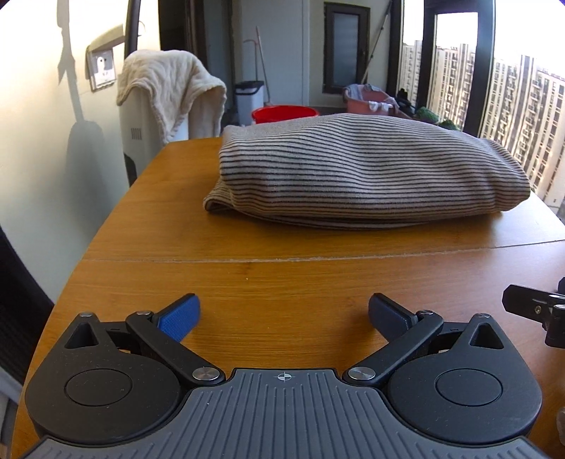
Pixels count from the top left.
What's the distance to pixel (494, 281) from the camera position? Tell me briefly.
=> Maybe 162 mm.
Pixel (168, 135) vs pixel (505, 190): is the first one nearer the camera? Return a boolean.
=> False
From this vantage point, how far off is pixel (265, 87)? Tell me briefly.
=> Its depth is about 2154 mm.
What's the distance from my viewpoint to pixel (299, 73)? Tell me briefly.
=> About 2128 mm.
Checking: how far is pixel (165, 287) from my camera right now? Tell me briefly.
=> The camera is 166 mm from pixel (165, 287).
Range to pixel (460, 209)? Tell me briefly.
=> The camera is 197 mm from pixel (460, 209).
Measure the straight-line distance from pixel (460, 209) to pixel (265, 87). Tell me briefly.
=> 2381 mm
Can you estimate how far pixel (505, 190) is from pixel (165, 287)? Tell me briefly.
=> approx 304 mm
